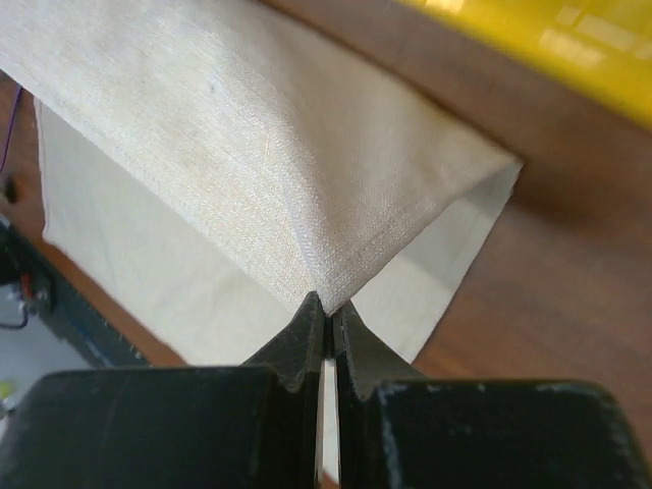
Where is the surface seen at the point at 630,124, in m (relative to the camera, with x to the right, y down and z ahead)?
(0.131, -0.056, 0.175)

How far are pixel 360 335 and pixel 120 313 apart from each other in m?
0.49

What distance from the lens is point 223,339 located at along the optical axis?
1.280ft

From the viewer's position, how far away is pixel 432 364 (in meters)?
0.27

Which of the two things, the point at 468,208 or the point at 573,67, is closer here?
the point at 573,67

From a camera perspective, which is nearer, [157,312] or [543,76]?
[543,76]

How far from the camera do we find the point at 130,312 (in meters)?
0.48

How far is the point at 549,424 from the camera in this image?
0.03 m

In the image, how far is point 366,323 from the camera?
0.942 feet

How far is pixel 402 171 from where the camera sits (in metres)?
0.17

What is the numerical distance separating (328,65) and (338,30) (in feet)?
0.09

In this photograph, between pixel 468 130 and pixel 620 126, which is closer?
pixel 620 126

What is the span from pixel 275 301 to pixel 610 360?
23.1 cm

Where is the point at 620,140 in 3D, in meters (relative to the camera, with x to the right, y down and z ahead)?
(0.129, -0.050, 0.178)

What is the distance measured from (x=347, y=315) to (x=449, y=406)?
8.4 cm

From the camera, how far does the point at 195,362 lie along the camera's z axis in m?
0.43

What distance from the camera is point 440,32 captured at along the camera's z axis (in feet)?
0.67

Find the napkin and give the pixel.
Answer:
(255, 153)
